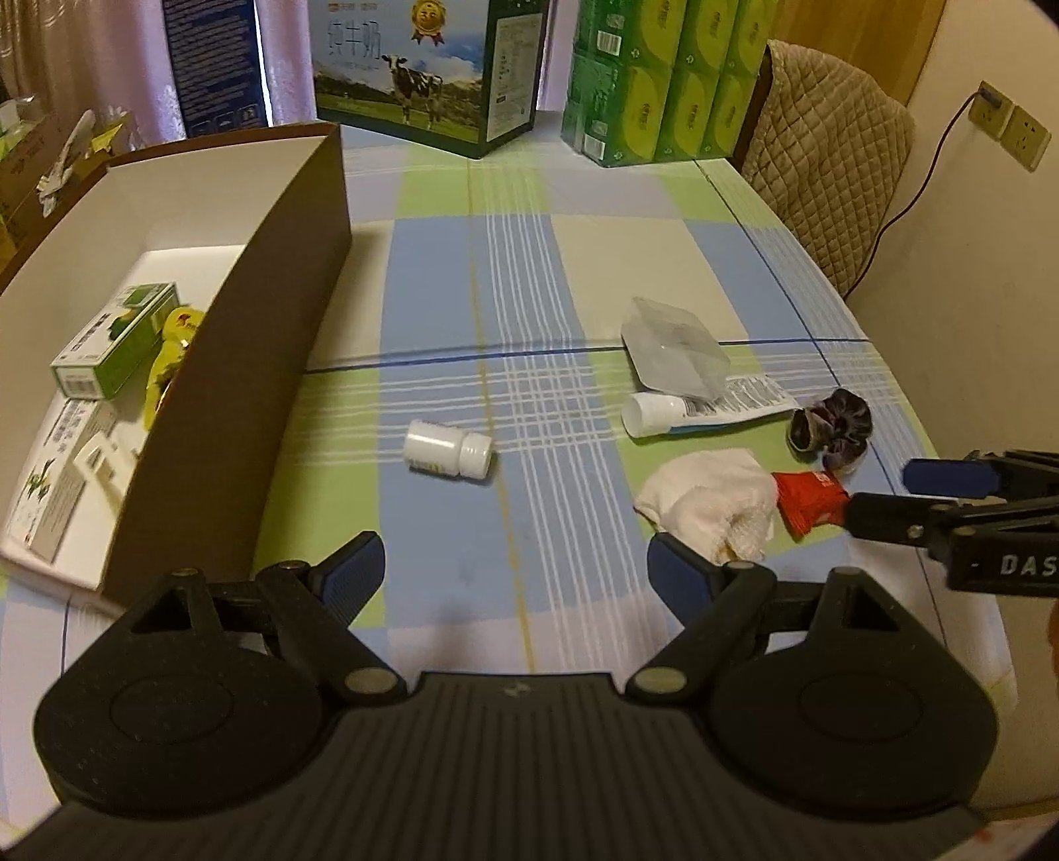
Grasp planning: width of the bottle? Answer in centimetres. Just the number. -> 2.8
Can you estimate how long the bottle is? Answer in centimetres. Just the number. -> 4.9
Give the 3D distance separating the tabletop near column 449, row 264 and the bottle near column 449, row 447. Answer in centimetres. Just the number. -> 18.2
